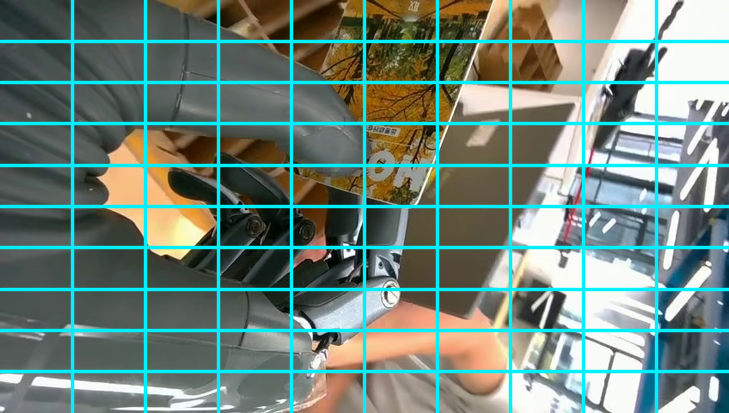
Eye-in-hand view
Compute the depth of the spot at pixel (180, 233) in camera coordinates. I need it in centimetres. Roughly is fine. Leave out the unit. 34
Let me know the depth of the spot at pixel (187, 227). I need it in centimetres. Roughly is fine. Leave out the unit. 34
